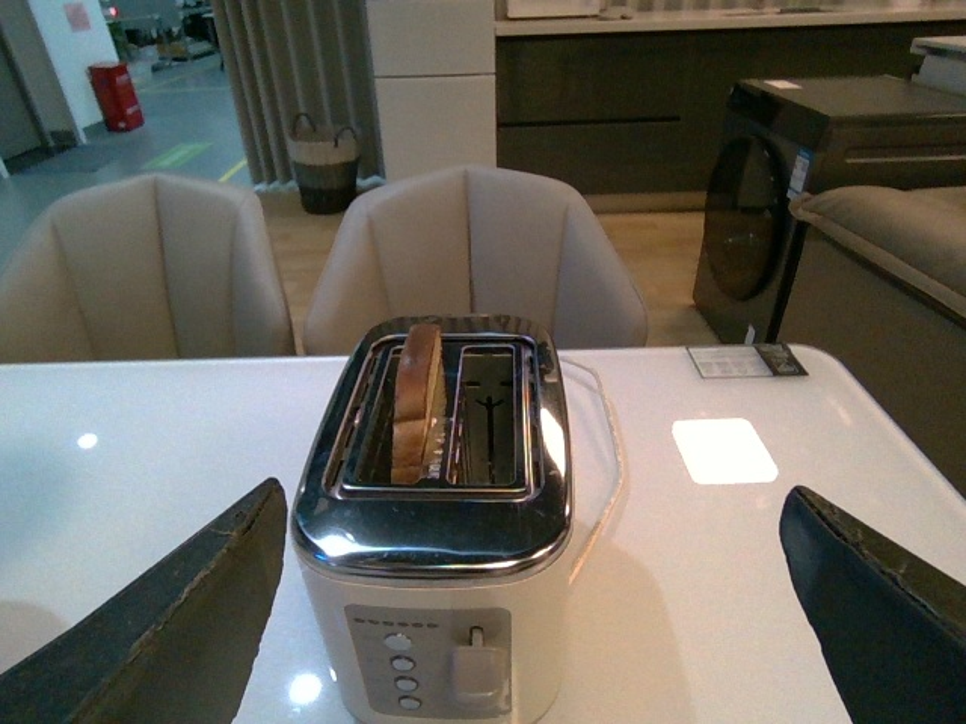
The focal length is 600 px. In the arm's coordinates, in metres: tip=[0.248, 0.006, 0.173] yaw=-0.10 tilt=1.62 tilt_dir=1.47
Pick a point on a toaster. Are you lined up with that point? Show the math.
Toaster: pixel (439, 545)
Spot straight below the gripper: below the picture
Offset right in the picture ≈ -0.034 m
Offset up in the picture ≈ 0.140 m
Picture right, in the arm's axes = (cos(yaw), sin(yaw)) = (cos(-0.10), sin(-0.10)) = (0.995, -0.100)
Picture up, in the arm's axes = (-sin(yaw), cos(yaw)) = (0.100, 0.995)
Move = offset right × picture right + offset up × picture up = -0.034 × (0.995, -0.100) + 0.140 × (0.100, 0.995) = (-0.020, 0.143) m
New position = tip + move = (0.248, 0.006) + (-0.020, 0.143) = (0.228, 0.149) m
Length of the move = √((-0.020)² + 0.143²) = 0.144 m
Lined up (within 0.02 m)? 0.144 ≥ 0.02, so no
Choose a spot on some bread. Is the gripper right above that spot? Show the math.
Bread: pixel (418, 398)
Spot straight below the gripper: below the picture
Offset right in the picture ≈ -0.050 m
Offset up in the picture ≈ 0.220 m
Picture right, in the arm's axes = (cos(yaw), sin(yaw)) = (cos(-0.10), sin(-0.10)) = (0.995, -0.100)
Picture up, in the arm's axes = (-sin(yaw), cos(yaw)) = (0.100, 0.995)
Move = offset right × picture right + offset up × picture up = -0.050 × (0.995, -0.100) + 0.220 × (0.100, 0.995) = (-0.028, 0.224) m
New position = tip + move = (0.248, 0.006) + (-0.028, 0.224) = (0.220, 0.230) m
Length of the move = √((-0.028)² + 0.224²) = 0.226 m
Lined up (within 0.02 m)? 0.226 ≥ 0.02, so no
